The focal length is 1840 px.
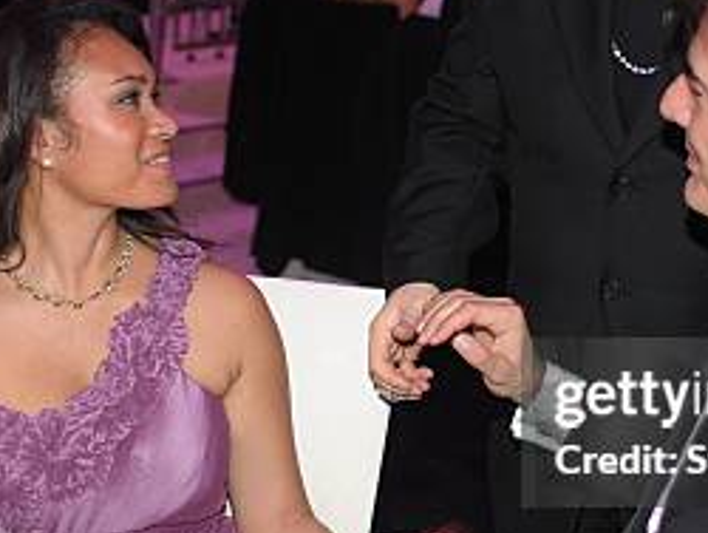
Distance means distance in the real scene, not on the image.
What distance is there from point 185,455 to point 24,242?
14.2 inches

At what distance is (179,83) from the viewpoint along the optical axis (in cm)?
853

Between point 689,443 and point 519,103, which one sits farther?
point 519,103

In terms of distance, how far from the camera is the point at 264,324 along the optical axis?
248 cm

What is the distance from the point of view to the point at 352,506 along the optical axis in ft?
8.51

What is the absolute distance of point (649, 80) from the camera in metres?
2.57

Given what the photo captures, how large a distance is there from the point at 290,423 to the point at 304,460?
0.48 ft

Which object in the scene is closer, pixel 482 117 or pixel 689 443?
pixel 689 443

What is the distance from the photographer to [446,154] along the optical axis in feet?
9.15

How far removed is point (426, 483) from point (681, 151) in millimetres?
2650

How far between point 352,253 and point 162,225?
371cm

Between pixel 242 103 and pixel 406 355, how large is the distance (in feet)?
14.5

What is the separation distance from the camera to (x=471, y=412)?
5.50 metres

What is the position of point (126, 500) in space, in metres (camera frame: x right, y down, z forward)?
(-0.30, 0.30, 2.42)

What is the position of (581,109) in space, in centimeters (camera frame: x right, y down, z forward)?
(32, -22, 260)

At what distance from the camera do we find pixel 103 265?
250 cm

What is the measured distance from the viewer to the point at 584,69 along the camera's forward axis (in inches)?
103

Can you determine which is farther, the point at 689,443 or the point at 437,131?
the point at 437,131

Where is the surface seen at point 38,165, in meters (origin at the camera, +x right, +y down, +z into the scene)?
(-0.42, -0.13, 2.44)

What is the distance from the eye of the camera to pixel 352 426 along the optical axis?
8.47 ft

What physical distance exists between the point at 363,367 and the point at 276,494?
232 millimetres
